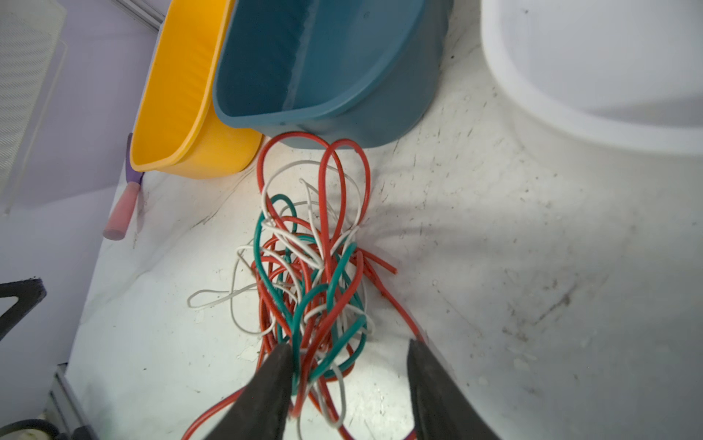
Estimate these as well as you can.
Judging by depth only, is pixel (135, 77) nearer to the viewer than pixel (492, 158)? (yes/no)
No
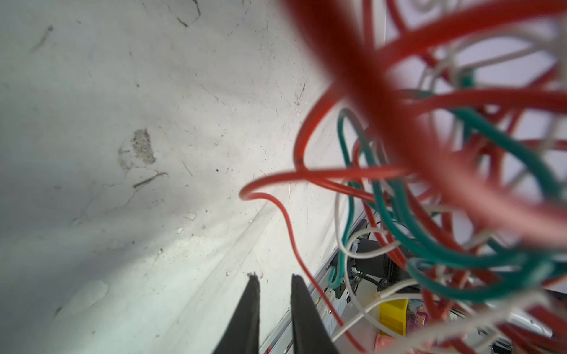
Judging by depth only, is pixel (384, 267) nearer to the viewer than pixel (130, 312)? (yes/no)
No
